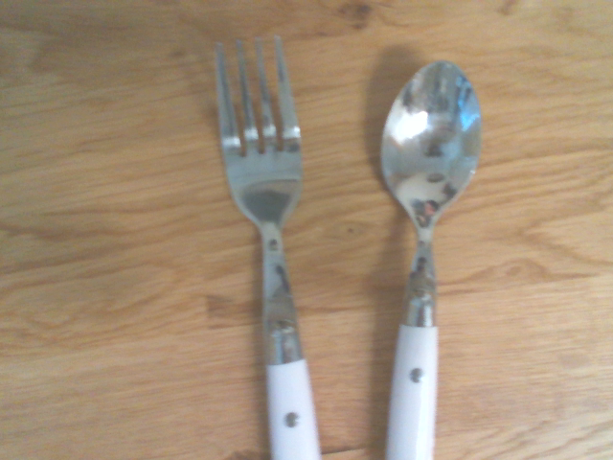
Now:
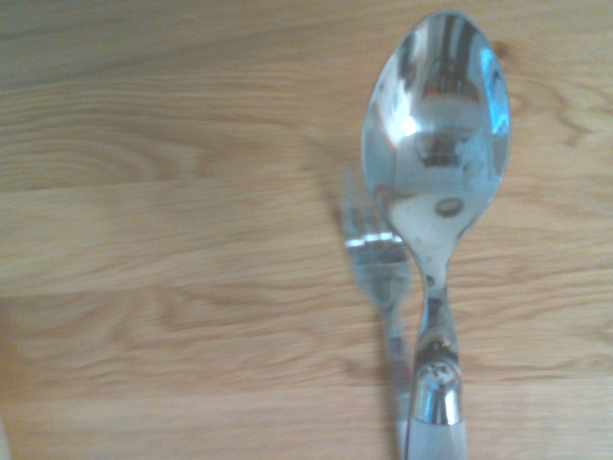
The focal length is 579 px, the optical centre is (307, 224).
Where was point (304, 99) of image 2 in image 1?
out of view
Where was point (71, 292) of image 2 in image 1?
out of view
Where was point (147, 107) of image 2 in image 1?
out of view
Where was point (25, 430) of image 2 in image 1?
out of view
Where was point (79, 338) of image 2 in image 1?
out of view
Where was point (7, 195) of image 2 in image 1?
out of view
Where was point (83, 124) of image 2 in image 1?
out of view
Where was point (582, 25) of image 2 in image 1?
out of view
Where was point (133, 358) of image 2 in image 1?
out of view
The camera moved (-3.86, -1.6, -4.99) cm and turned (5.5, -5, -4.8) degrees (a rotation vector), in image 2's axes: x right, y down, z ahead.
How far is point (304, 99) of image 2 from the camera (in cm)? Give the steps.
Match in image 1: out of view, so can't triangulate
Estimated depth ≈ 27.3 cm
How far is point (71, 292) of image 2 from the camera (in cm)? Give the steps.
Match in image 1: out of view, so can't triangulate
Estimated depth ≈ 27.7 cm
